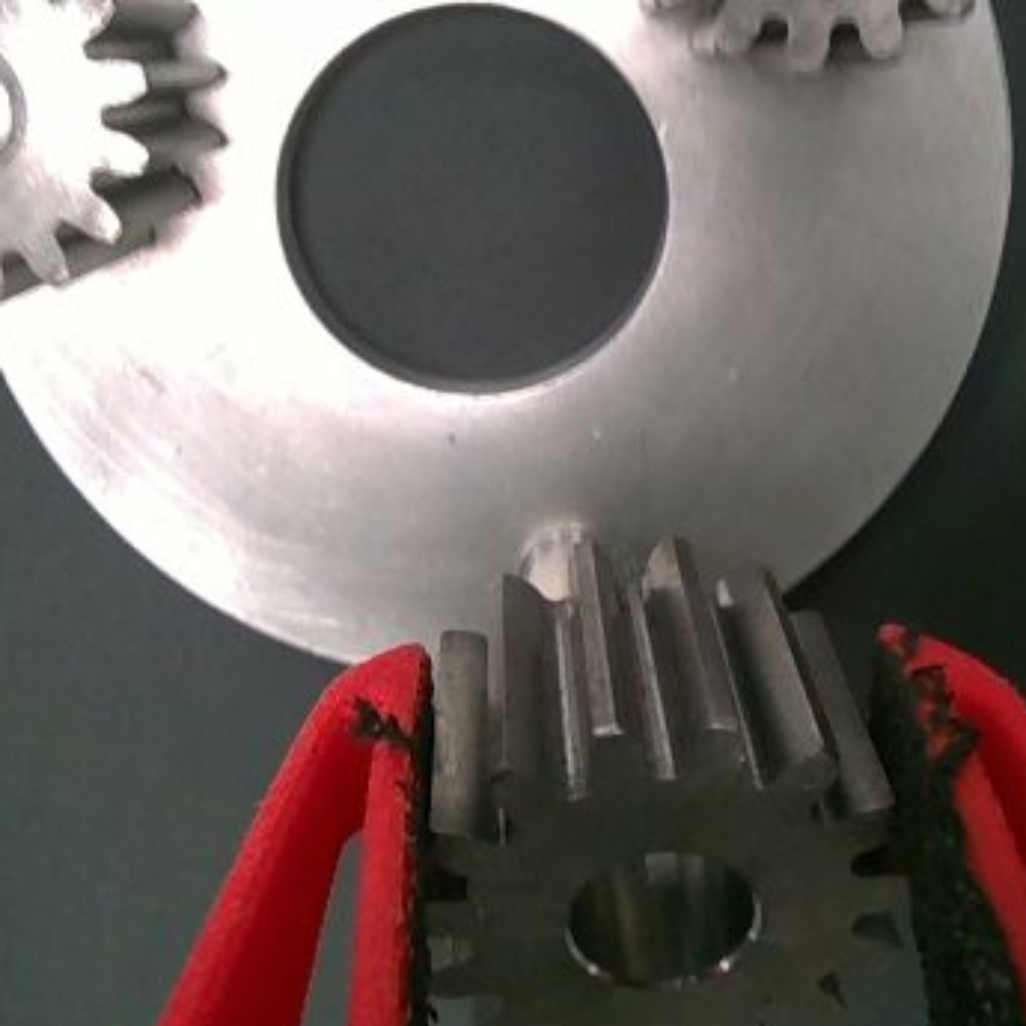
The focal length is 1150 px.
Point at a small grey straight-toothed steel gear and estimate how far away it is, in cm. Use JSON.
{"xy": [661, 789], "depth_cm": 8.2}
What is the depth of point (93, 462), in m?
0.158
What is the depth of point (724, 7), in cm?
11.6
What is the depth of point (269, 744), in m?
0.174
